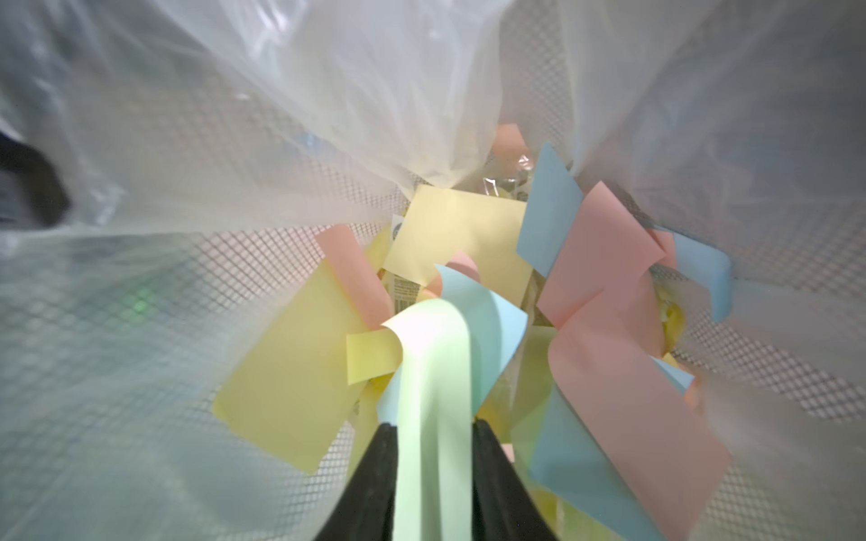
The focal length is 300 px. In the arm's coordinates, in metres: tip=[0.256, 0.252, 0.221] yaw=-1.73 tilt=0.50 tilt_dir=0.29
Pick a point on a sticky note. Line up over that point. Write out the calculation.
Sticky note: pixel (557, 196)
Spot straight below the gripper: (430, 437)
Gap right in the picture: about 0.046 m
Gap up in the picture: about 0.079 m
Picture right, in the arm's axes = (cos(yaw), sin(yaw)) = (cos(-1.73), sin(-1.73)) = (-0.159, -0.987)
Picture up, in the arm's axes = (-sin(yaw), cos(yaw)) = (0.987, -0.159)
Move = gap right * picture right + gap up * picture up = 0.046 * (-0.159, -0.987) + 0.079 * (0.987, -0.159) = (0.071, -0.058) m
Target = tip + move = (0.256, 0.252) + (0.071, -0.058) = (0.327, 0.194) m
Distance to move = sqrt(0.071^2 + (-0.058)^2) = 0.092 m
Lined up to begin with (within 0.02 m)? 0.092 >= 0.02, so no
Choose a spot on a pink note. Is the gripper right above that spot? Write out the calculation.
Pink note: pixel (362, 286)
Spot straight below the gripper: (430, 437)
Gap right in the picture: about -0.048 m
Gap up in the picture: about 0.039 m
Picture right, in the arm's axes = (cos(yaw), sin(yaw)) = (cos(-1.73), sin(-1.73)) = (-0.159, -0.987)
Picture up, in the arm's axes = (-sin(yaw), cos(yaw)) = (0.987, -0.159)
Move = gap right * picture right + gap up * picture up = -0.048 * (-0.159, -0.987) + 0.039 * (0.987, -0.159) = (0.046, 0.041) m
Target = tip + move = (0.256, 0.252) + (0.046, 0.041) = (0.302, 0.293) m
Distance to move = sqrt(0.046^2 + 0.041^2) = 0.062 m
Lined up (within 0.02 m)? 0.062 >= 0.02, so no
